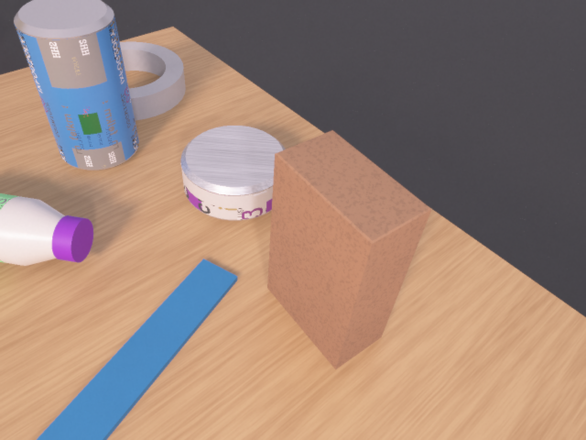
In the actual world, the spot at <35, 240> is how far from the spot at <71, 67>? 4.8 in
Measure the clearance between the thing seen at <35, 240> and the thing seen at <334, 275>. 5.0 in
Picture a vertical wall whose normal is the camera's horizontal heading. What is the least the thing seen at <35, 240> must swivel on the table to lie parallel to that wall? 8°
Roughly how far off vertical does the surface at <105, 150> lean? 0°
